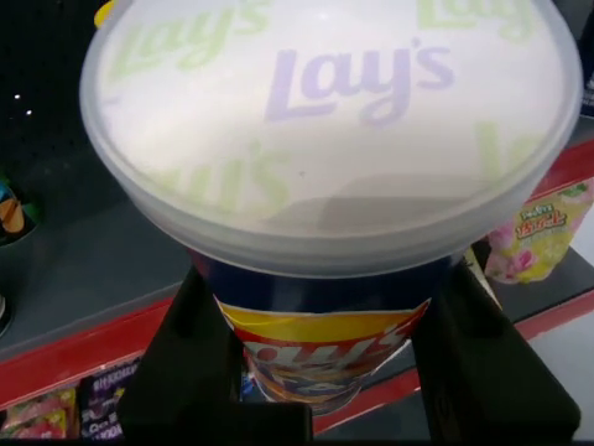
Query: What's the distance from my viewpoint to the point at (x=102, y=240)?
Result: Somewhere near 16 inches.
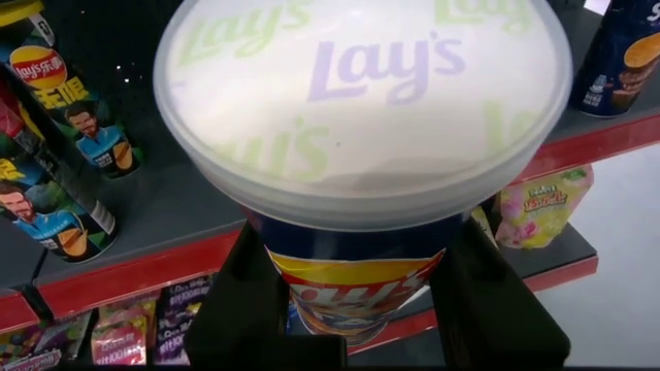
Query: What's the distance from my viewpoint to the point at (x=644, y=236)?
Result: Somewhere near 51 inches.
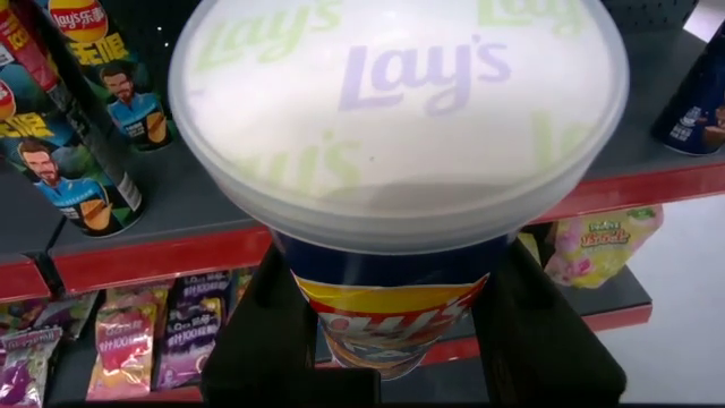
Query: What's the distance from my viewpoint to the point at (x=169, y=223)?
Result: Somewhere near 15 inches.
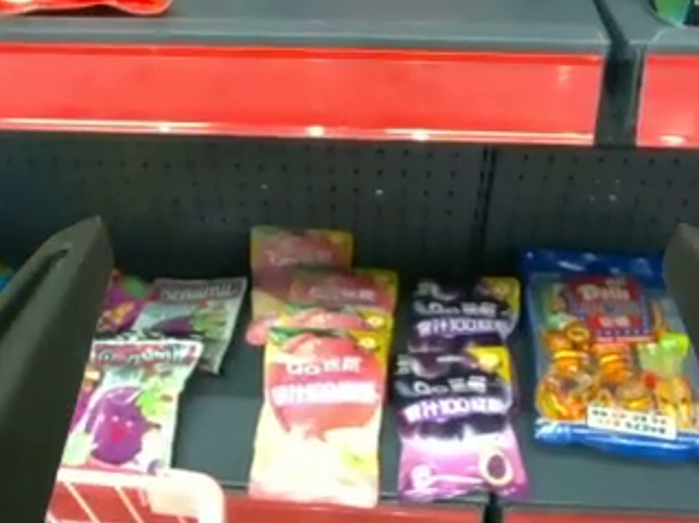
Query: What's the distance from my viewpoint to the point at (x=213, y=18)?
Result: Somewhere near 13 inches.
